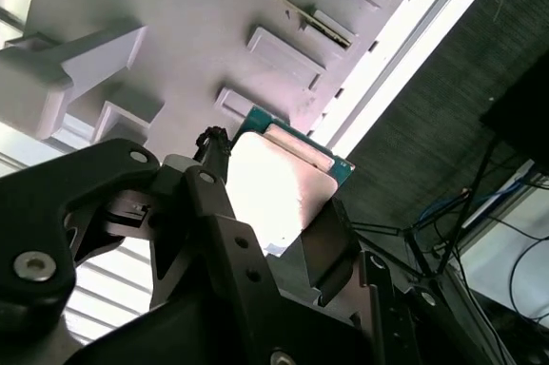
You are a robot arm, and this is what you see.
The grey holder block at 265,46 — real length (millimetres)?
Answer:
55 mm
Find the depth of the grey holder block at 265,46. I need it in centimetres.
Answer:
25.7 cm
